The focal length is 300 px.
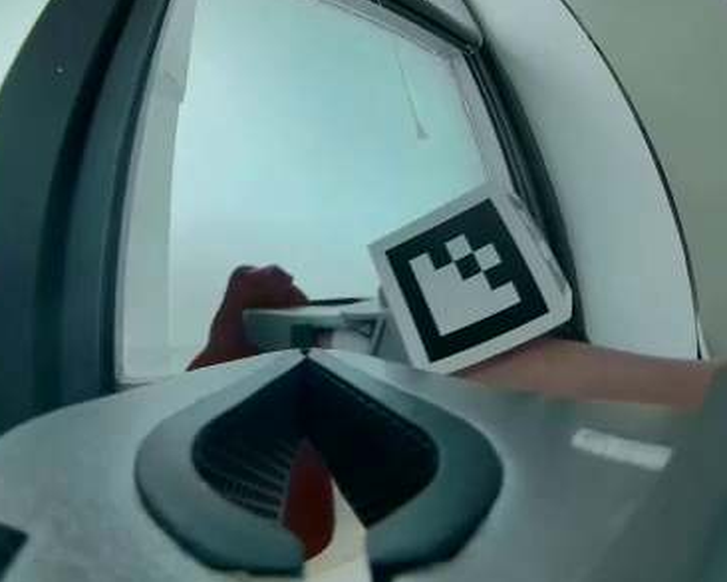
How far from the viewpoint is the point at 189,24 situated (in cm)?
28.7

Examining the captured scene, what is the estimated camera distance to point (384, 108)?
51.9cm

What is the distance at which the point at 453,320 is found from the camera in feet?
0.425

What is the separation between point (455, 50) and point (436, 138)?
36.2 cm

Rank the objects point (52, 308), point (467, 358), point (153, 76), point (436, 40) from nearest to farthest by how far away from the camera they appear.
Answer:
point (467, 358) → point (52, 308) → point (153, 76) → point (436, 40)

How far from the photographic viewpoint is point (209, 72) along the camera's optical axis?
31.2 cm

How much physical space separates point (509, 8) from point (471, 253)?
1013mm

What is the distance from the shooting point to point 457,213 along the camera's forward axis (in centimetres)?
13.2

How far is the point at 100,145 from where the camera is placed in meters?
0.175

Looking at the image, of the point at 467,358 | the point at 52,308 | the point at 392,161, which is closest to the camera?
the point at 467,358

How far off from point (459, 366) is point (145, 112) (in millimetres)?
408

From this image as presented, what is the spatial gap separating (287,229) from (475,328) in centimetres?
30.0

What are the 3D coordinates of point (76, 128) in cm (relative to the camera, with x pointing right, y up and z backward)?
(-23.4, 12.2, -15.0)

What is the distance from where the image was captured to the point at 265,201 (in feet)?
1.171

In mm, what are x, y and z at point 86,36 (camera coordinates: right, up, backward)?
(-248, 221, -132)

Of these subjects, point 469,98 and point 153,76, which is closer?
point 153,76

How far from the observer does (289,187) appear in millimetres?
379

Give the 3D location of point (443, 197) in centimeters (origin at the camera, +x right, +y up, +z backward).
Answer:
(16.5, 17.9, -58.5)

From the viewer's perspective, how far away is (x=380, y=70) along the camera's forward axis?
0.532 metres

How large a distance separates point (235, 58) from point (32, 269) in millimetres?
409

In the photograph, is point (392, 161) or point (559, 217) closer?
point (392, 161)

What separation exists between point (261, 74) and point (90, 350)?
1.429 ft
